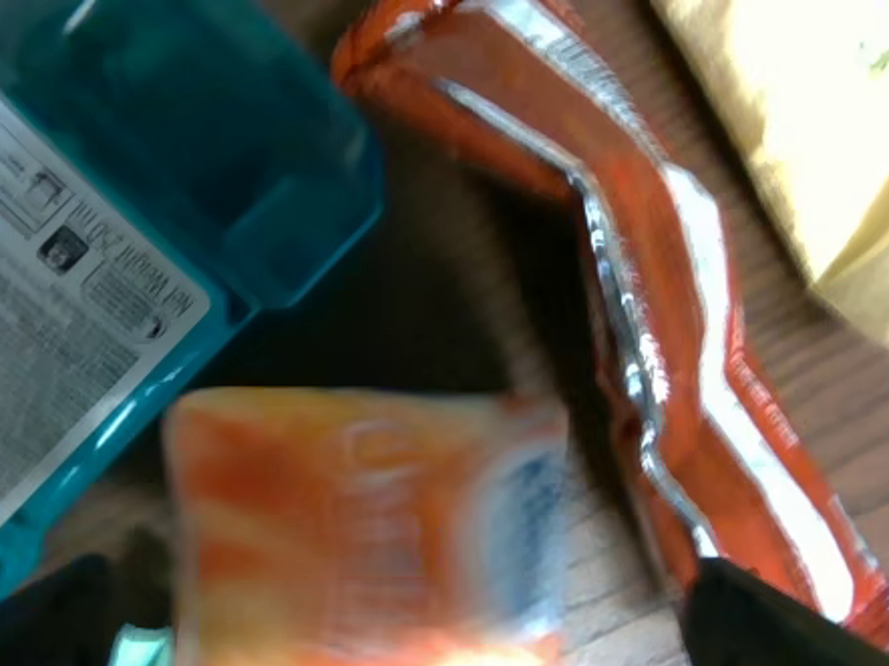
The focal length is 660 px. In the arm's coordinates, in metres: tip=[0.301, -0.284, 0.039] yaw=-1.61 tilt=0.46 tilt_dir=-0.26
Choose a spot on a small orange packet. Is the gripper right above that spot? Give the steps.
Small orange packet: at (375, 544)
Spot straight below the gripper: (382, 565)
Gap right in the picture ≈ -0.001 m
Gap up in the picture ≈ 0.004 m
Picture right, in the arm's axes = (cos(yaw), sin(yaw)) = (cos(-1.61), sin(-1.61)) = (-0.039, -0.999)
Picture up, in the arm's axes = (-sin(yaw), cos(yaw)) = (0.999, -0.039)
Move = gap right × picture right + gap up × picture up = -0.001 × (-0.039, -0.999) + 0.004 × (0.999, -0.039) = (0.004, 0.001) m
New position = tip + move = (0.301, -0.284) + (0.004, 0.001) = (0.305, -0.283) m
Distance to move = √(0.004² + 0.001²) = 0.004 m
Lined up (within 0.02 m)? 0.004 < 0.02, so yes
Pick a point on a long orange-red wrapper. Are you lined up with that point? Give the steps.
Long orange-red wrapper: at (694, 363)
Spot straight below the gripper: (382, 565)
Gap right in the picture ≈ 0.056 m
Gap up in the picture ≈ 0.034 m
Picture right, in the arm's axes = (cos(yaw), sin(yaw)) = (cos(-1.61), sin(-1.61)) = (-0.039, -0.999)
Picture up, in the arm's axes = (-sin(yaw), cos(yaw)) = (0.999, -0.039)
Move = gap right × picture right + gap up × picture up = 0.056 × (-0.039, -0.999) + 0.034 × (0.999, -0.039) = (0.032, -0.057) m
New position = tip + move = (0.301, -0.284) + (0.032, -0.057) = (0.333, -0.341) m
Distance to move = √(0.032² + (-0.057)²) = 0.065 m
Lined up (within 0.02 m)? 0.065 ≥ 0.02, so no
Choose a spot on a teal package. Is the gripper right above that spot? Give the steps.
Teal package: at (13, 302)
Spot straight below the gripper: (382, 565)
Gap right in the picture ≈ -0.059 m
Gap up in the picture ≈ 0.043 m
Picture right, in the arm's axes = (cos(yaw), sin(yaw)) = (cos(-1.61), sin(-1.61)) = (-0.039, -0.999)
Picture up, in the arm's axes = (-sin(yaw), cos(yaw)) = (0.999, -0.039)
Move = gap right × picture right + gap up × picture up = -0.059 × (-0.039, -0.999) + 0.043 × (0.999, -0.039) = (0.045, 0.057) m
New position = tip + move = (0.301, -0.284) + (0.045, 0.057) = (0.346, -0.227) m
Distance to move = √(0.045² + 0.057²) = 0.073 m
Lined up (within 0.02 m)? 0.073 ≥ 0.02, so no
